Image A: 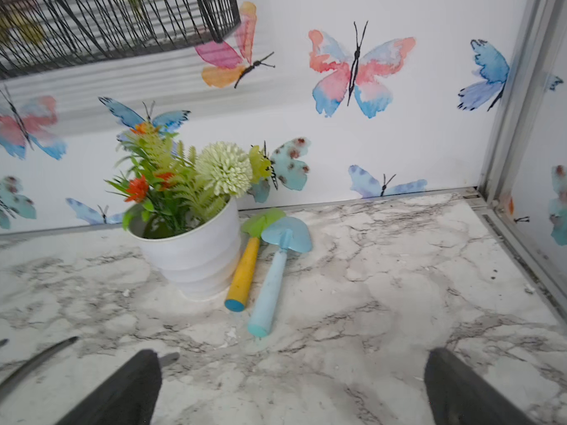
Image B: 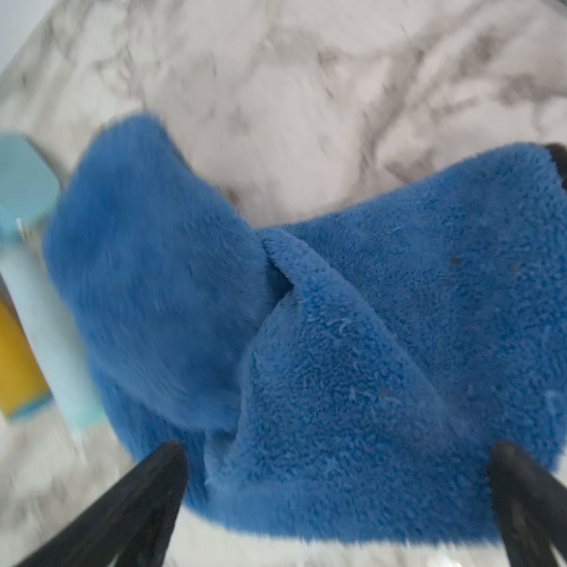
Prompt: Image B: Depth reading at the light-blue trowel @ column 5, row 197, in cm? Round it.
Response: Maybe 20 centimetres.

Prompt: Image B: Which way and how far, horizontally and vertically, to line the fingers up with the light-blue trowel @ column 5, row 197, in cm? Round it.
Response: Move the gripper 21 centimetres left and 4 centimetres up.

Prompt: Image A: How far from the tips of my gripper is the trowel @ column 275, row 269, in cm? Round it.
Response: 25 centimetres.

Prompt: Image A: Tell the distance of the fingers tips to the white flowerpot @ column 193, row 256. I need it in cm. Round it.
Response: It's 23 centimetres.

